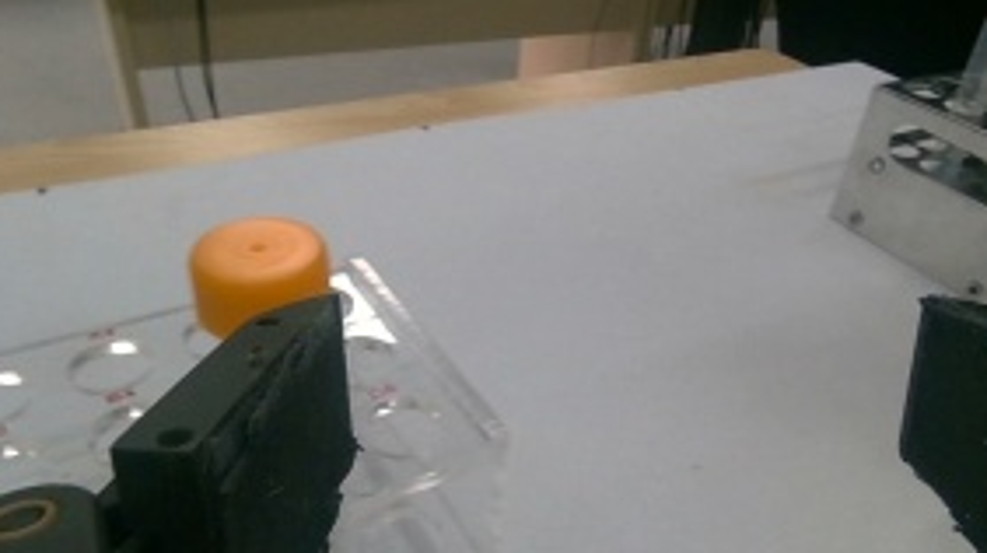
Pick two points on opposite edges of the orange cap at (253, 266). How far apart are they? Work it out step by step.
Actual size ≈ 2.0 cm
Opposite edges: (195, 292), (320, 237)
Size in the image = √((320 - 195)² + (292 - 237)²) = 137 px
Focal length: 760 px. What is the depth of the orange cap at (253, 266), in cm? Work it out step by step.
Depth = focal length · actual size / size in the image = 760 · 2.0 / 137 = 11.1 cm
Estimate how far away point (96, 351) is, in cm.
17.1
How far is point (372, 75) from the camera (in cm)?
229.1
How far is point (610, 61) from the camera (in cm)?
182.9
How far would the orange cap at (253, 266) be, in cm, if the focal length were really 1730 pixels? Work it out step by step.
Depth = focal length · actual size / size in the image = 1730 · 2.0 / 137 = 25.3 cm
